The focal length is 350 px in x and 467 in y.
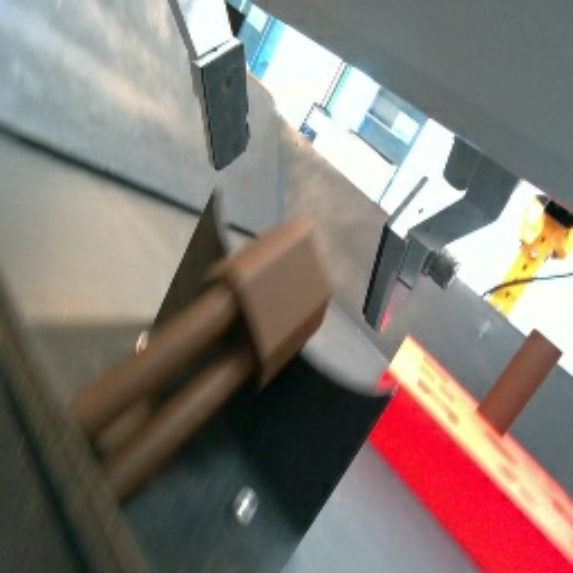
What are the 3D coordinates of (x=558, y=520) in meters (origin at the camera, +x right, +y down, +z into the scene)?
(0.238, 0.150, 0.297)

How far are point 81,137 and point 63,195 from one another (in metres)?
0.07

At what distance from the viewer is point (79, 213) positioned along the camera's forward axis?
0.817ft

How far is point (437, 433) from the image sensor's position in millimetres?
275

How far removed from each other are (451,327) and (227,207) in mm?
357

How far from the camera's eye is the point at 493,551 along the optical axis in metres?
0.26

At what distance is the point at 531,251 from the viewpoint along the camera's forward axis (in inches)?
21.01

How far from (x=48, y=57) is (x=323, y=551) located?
33.9 centimetres

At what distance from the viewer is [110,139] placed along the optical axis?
1.078 ft

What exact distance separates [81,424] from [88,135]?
10.66 inches

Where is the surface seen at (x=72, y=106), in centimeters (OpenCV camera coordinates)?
(-17.9, -11.7, 29.8)

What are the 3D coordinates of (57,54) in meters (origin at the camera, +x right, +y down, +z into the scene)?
(-0.188, -0.146, 0.291)

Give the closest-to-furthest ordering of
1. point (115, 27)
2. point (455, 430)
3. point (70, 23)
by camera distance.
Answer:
point (455, 430) < point (70, 23) < point (115, 27)

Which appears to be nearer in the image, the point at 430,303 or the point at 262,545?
the point at 262,545

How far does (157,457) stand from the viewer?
0.378ft

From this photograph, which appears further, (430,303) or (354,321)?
(354,321)

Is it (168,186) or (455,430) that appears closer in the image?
(455,430)

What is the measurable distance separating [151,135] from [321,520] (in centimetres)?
32.8

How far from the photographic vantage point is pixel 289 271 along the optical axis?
14.0 centimetres

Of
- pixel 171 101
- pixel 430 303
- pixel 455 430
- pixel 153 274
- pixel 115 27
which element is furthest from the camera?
pixel 430 303

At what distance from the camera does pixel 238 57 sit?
0.20 meters

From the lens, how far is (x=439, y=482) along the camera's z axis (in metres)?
0.28

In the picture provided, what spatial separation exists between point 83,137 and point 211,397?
0.871 feet
